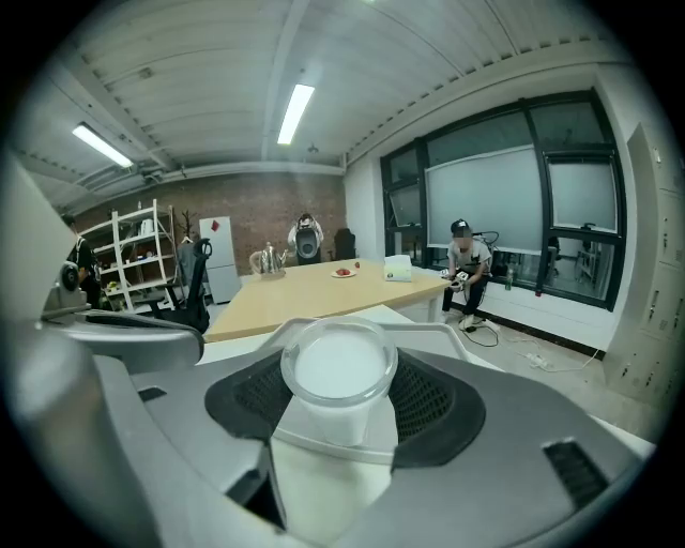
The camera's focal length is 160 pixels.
### Estimate the camera's range to the spot at (407, 228).
approximately 2.75 meters

### Give the depth of the spot at (322, 227) relative to the camera.
approximately 3.66 meters

### Tell me the distance from the viewpoint to the spot at (444, 285).
approximately 0.70 meters

### Compute the depth of the spot at (443, 314) in camera coordinates.
approximately 1.63 meters

### Is the spot at (321, 219) nearer than 2 meters to the camera or not? Write 1 for yes and 0 for no.
0

### Estimate the distance between the camera and the spot at (419, 169).
approximately 2.19 meters

### Depth estimate for the spot at (442, 153), please.
approximately 1.88 meters

